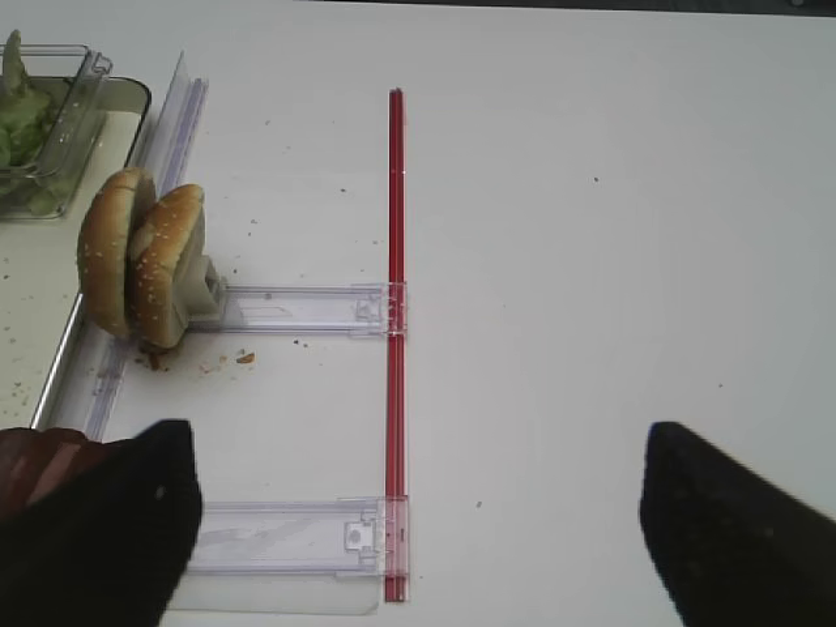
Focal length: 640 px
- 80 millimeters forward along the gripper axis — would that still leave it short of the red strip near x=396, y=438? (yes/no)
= Yes
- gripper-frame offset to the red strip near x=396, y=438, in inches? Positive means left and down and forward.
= [0.5, 5.2, 8.0]
